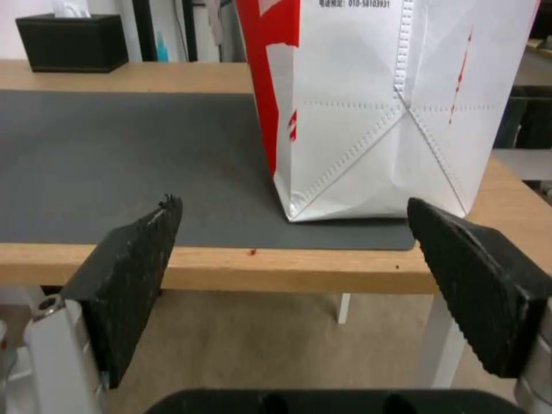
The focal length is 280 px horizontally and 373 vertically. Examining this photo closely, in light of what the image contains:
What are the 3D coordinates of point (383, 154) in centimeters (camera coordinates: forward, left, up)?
(27.0, -10.3, 3.6)

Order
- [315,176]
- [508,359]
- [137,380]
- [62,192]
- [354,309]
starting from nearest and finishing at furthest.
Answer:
[508,359] → [315,176] → [62,192] → [137,380] → [354,309]

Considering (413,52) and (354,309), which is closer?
(413,52)

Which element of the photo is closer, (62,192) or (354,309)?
(62,192)

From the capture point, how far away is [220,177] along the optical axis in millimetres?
366

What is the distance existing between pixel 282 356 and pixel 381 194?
89.8 centimetres

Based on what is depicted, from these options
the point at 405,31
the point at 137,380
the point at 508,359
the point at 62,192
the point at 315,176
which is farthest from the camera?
the point at 137,380

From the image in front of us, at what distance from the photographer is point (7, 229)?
29.5cm

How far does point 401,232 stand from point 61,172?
17.13 inches

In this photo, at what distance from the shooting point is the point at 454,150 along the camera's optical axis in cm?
27.1

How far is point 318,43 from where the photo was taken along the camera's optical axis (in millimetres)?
237

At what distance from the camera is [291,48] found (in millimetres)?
243

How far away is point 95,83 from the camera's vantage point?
25.59 inches

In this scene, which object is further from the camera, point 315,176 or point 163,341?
point 163,341

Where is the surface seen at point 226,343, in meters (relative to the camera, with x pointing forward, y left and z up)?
(1.093, 0.201, -0.410)

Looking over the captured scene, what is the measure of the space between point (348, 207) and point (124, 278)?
0.24m

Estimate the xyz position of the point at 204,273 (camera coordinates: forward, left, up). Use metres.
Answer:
(0.266, 0.070, -0.049)

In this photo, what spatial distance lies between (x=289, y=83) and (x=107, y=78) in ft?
2.06

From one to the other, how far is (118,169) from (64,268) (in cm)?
14.0

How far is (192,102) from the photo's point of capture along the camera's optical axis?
0.55 meters

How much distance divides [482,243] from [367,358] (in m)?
1.10

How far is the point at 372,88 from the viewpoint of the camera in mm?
248

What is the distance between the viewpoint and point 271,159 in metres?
0.31
